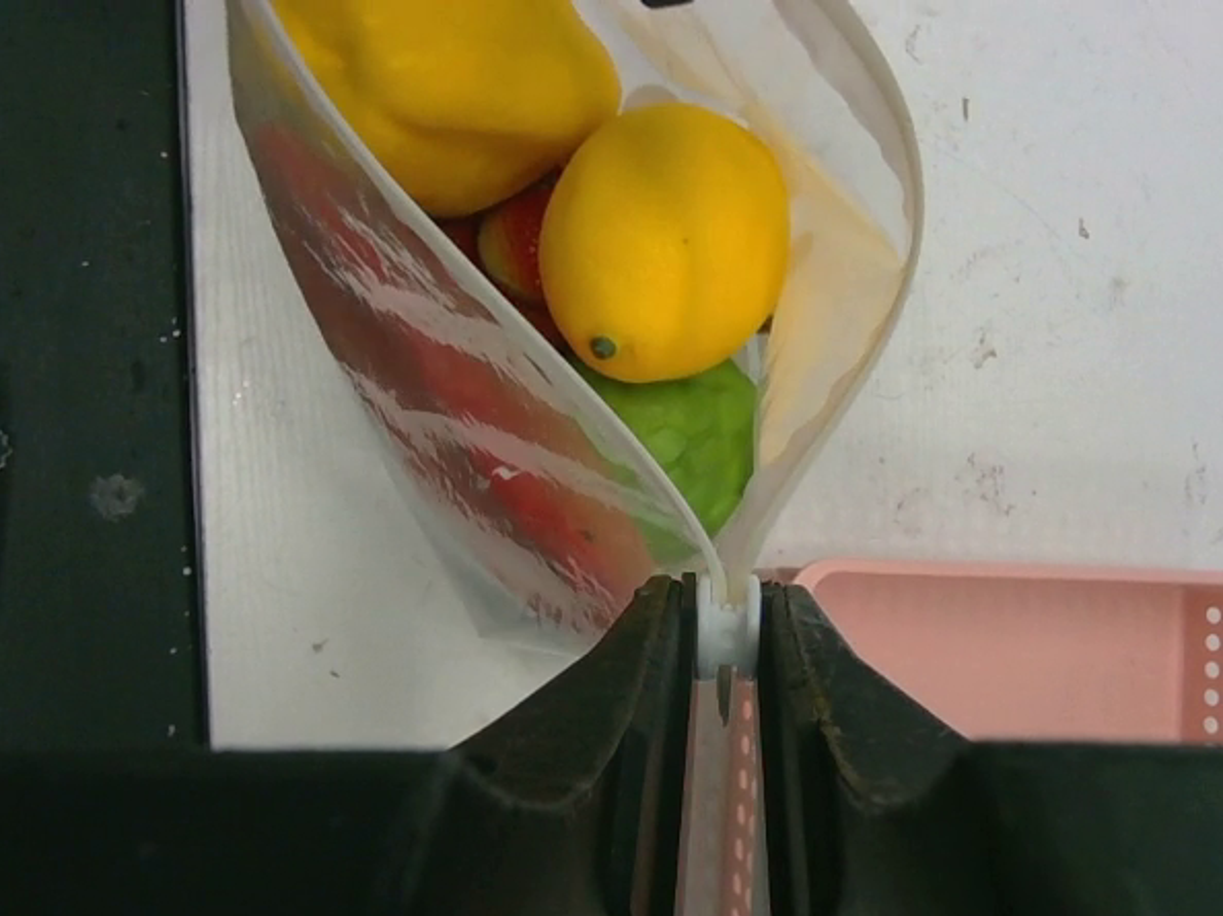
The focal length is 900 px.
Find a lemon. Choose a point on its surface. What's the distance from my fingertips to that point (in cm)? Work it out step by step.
Where the fingertips would meet: at (724, 603), depth ≈ 14.9 cm
Lemon: at (668, 217), depth ≈ 20.6 cm
Forward = object depth - fingertip depth = 20.6 - 14.9 = 5.7 cm
Right of the fingertips ≈ -1.4 cm
Down from the fingertips ≈ -8.2 cm
Total distance = sqrt(forward^2 + right^2 + down^2) = sqrt(5.7^2 + (-1.4)^2 + (-8.2)^2) = 10.1 cm
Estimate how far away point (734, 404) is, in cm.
24.4
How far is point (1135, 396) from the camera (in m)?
0.49
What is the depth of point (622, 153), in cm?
20.9
